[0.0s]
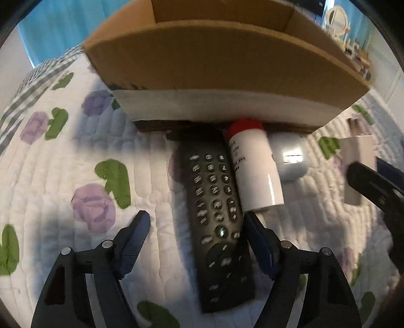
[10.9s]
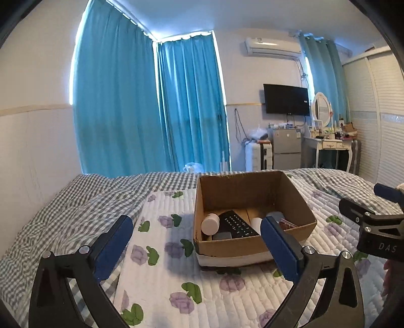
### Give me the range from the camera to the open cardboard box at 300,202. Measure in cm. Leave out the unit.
26.4

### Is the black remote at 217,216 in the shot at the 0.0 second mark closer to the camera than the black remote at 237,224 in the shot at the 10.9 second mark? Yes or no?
Yes.

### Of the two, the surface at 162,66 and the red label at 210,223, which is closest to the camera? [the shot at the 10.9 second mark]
red label at 210,223

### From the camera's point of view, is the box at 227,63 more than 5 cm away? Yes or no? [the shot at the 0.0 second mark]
Yes.

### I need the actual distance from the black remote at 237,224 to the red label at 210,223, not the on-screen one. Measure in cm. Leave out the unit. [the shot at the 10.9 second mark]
6.5

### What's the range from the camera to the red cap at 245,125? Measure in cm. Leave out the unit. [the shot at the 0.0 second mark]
11.9

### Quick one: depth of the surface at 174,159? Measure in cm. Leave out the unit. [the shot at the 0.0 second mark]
13.6

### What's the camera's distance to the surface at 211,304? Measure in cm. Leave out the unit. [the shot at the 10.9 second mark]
18.5

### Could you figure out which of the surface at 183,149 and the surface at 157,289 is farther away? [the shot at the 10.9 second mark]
surface at 183,149

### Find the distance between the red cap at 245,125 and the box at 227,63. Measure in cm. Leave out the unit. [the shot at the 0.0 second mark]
6.1

